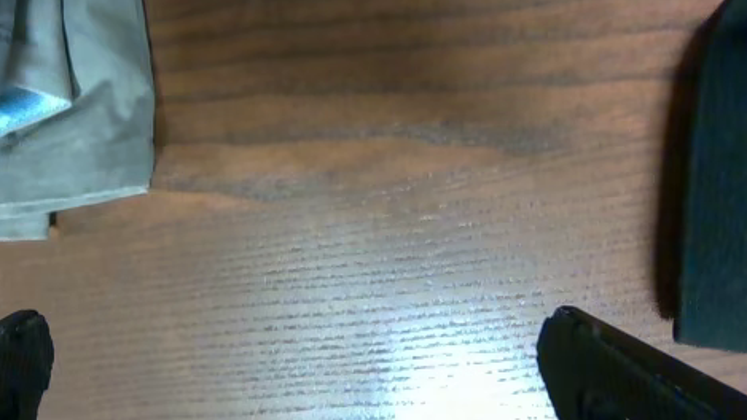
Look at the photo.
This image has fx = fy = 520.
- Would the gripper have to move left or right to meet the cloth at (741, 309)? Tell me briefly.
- Pretty sure it's right.
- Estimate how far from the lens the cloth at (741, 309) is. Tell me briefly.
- About 160 mm from the camera.
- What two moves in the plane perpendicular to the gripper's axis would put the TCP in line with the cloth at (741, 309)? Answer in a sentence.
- The gripper should go 139 mm to the right and 42 mm down.
